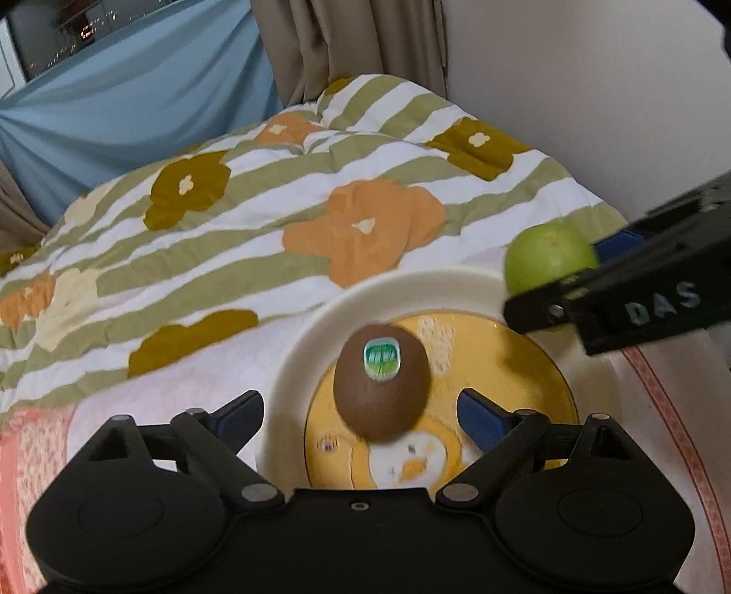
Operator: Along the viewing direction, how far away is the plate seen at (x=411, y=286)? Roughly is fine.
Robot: 22 cm.
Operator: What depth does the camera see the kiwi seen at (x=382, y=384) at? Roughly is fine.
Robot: 16 cm.
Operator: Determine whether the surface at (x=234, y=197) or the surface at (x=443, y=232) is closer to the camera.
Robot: The surface at (x=443, y=232).
